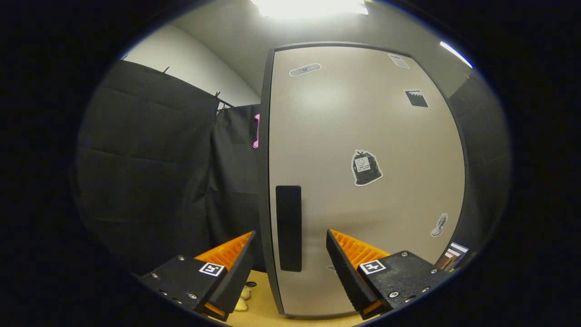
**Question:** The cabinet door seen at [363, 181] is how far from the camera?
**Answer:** The cabinet door seen at [363, 181] sits about 18.0 centimeters away.

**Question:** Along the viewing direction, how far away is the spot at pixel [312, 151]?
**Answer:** Roughly 19.8 centimeters.

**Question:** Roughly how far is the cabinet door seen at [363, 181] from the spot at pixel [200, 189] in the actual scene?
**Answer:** Around 114.2 centimeters, point to point.

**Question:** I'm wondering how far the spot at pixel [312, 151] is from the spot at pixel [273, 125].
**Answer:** I get 7.5 centimeters.

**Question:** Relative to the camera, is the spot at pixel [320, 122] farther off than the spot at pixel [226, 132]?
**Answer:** no

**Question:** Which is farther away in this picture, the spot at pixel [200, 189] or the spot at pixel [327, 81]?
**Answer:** I think the spot at pixel [200, 189].

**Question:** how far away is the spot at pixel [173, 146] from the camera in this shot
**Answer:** About 79.4 centimeters from the camera.

